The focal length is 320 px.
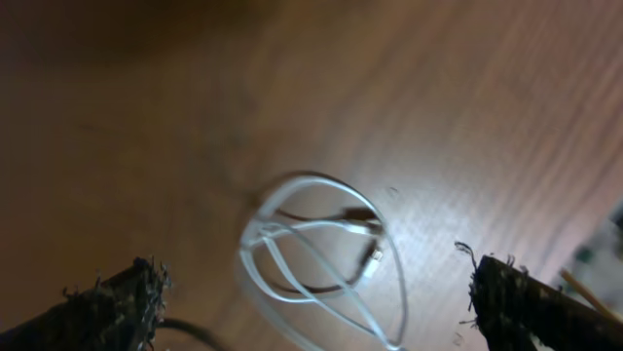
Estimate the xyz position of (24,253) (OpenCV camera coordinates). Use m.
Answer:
(-0.218, 0.062, 0.240)

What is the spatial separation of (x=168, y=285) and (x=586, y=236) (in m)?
0.33

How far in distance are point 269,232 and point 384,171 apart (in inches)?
3.82

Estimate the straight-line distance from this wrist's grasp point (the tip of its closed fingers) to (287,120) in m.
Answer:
0.14

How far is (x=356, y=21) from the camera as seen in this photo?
0.658 feet

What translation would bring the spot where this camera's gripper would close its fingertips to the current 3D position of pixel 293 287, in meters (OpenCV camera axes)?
(-0.012, 0.056, 0.157)

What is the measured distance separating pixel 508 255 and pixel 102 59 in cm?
32.7

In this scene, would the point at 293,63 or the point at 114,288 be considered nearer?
the point at 114,288

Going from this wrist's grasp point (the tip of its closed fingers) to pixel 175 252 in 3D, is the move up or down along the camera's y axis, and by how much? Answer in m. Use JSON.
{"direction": "down", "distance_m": 0.025}

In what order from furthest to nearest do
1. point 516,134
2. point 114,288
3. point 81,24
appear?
point 516,134 > point 81,24 > point 114,288

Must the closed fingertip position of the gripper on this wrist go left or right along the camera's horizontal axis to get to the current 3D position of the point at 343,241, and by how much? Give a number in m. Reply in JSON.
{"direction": "right", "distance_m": 0.027}

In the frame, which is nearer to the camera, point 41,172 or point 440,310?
point 41,172

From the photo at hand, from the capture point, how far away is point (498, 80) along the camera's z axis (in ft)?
0.69

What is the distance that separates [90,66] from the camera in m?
0.20

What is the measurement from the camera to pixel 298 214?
0.23m

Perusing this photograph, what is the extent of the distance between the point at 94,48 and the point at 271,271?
0.20 m

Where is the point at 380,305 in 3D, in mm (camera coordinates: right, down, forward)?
(59, 108, 258)

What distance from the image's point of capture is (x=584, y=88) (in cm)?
21.4

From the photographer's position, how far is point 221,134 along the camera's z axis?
0.22 metres

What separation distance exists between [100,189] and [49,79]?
0.08 meters

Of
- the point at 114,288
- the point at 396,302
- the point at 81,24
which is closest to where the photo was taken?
the point at 114,288

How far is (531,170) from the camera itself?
0.23 metres

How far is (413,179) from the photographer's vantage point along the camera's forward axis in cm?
22.9

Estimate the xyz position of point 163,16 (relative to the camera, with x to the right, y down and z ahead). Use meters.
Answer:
(-0.092, -0.099, 0.198)

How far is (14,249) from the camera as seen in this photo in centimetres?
23.9

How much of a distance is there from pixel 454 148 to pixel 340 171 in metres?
0.08
